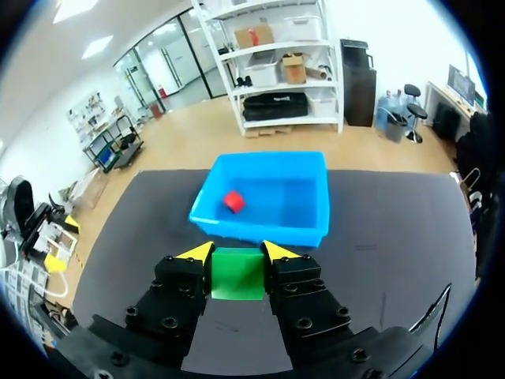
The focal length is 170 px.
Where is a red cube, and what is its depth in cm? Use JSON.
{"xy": [232, 202], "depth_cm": 32.5}
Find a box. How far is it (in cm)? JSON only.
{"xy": [311, 207], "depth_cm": 30.2}
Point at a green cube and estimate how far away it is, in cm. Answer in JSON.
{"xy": [237, 275], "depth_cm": 8.7}
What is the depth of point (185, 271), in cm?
6.5
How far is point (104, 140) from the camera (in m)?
2.693
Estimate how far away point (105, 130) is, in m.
2.740
